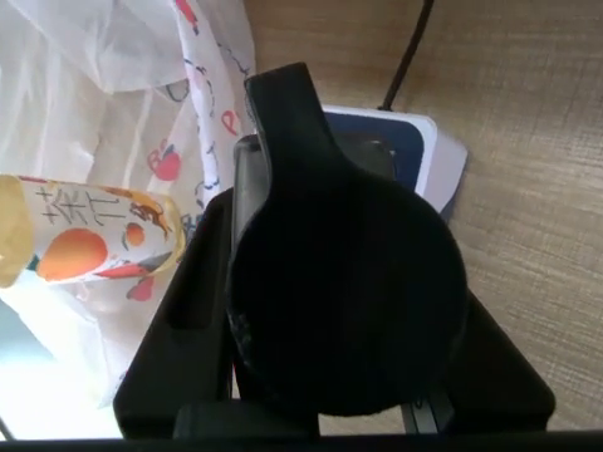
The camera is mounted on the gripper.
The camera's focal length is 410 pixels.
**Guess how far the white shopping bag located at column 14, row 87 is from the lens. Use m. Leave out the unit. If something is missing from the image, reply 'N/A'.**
0.312

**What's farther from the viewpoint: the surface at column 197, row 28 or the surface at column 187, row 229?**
surface at column 187, row 229

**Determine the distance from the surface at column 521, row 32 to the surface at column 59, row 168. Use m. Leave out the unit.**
0.371

